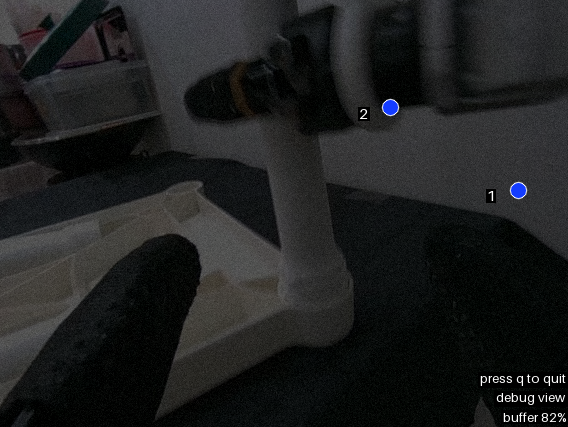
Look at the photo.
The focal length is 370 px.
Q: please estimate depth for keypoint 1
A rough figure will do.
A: 39 cm.
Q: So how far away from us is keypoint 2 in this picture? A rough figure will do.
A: Looks like 17 cm.
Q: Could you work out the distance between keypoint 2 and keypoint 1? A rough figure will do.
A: Around 30 cm.
